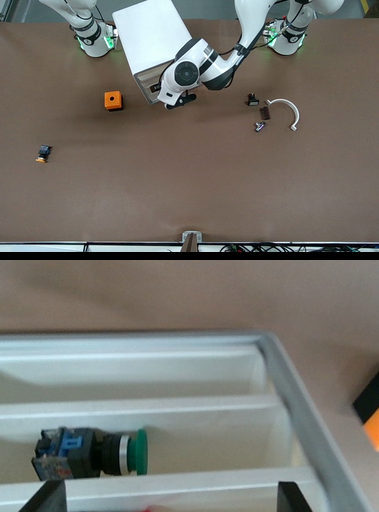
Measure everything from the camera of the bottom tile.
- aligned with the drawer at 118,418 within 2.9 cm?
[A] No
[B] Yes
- A
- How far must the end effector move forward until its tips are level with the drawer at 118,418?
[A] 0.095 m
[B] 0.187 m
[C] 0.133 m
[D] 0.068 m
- A
